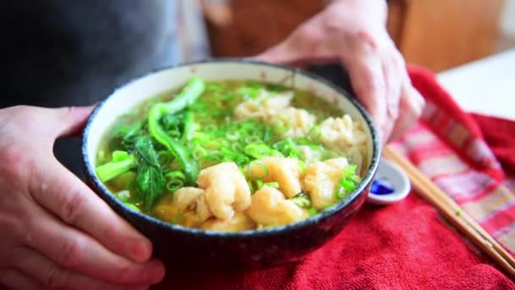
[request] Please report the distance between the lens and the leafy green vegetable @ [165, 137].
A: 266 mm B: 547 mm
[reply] B
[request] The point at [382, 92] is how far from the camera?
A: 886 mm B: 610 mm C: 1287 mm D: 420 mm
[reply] B
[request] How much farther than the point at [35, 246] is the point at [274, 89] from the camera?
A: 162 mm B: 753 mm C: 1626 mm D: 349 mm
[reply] A
